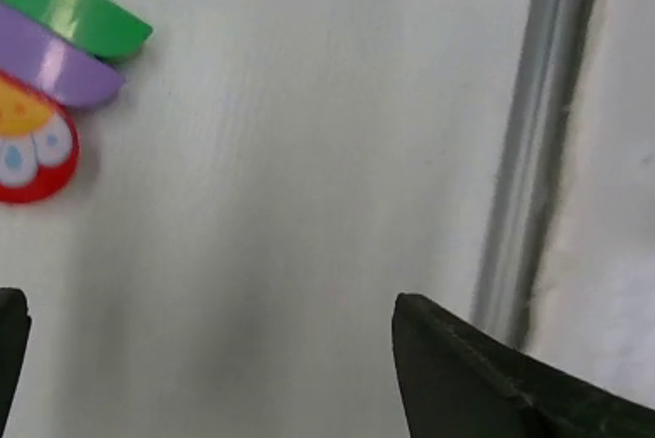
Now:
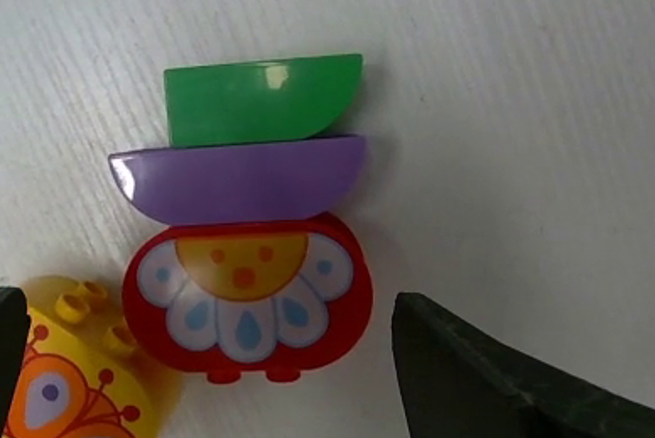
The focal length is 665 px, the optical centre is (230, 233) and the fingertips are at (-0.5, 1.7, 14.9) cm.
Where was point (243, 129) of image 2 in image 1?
[56, 20]
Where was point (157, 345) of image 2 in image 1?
out of view
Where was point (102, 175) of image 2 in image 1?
out of view
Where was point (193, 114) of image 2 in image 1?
out of view
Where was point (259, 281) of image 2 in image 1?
[2, 123]
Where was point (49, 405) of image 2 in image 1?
out of view
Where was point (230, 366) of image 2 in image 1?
out of view
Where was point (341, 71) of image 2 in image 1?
[135, 30]
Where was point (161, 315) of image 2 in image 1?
out of view
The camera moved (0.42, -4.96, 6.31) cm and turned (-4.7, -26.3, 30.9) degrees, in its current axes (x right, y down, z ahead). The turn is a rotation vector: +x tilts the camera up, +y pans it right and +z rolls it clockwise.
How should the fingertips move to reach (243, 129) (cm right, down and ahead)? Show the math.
In image 1: (56, 20)
Lens distortion: small
Corrected for the turn = (56, 20) rotated by (4.7, 26.3, -30.9) degrees = (254, 10)
Shift in y = 10 − 129 = -119 px
Pixels from centre = 10 − 233 = -223 px
Depth = (focal length × move down − pixels from centre × move ahead) ÷ shift = (665 × (-4.96) − (-223) × 6.31) ÷ (-119) = (-3298.4 − (-1407.13)) ÷ (-119) = -1891.27 ÷ (-119) = 15.9 cm
Right of the camera = (x − centre x) × depth ÷ focal length = (243 − 230) × 15.9 ÷ 665 = 0.3 cm
Down from the camera = (y − centre y) × depth ÷ focal length = (129 − 233) × 15.9 ÷ 665 = -2.5 cm
From the fingertips = (right, down, depth) − fingertips = (0.3, -2.5, 15.9) − (-0.5, 1.7, 14.9) = (0.8, -4.2, 1.0) cm
Between the fingers? no
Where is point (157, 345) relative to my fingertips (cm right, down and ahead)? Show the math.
In image 1: out of view, so can't triangulate
Depth ≈ 17.3 cm
Right of the camera = (x − centre x) × depth ÷ focal length = (157 − 230) × 17.3 ÷ 665 = -1.9 cm
Down from the camera = (y − centre y) × depth ÷ focal length = (345 − 233) × 17.3 ÷ 665 = 2.9 cm
From the fingertips = (right, down, depth) − fingertips = (-1.9, 2.9, 17.3) − (-0.5, 1.7, 14.9) = (-1.4, 1.2, 2.4) cm
Between the fingers? no
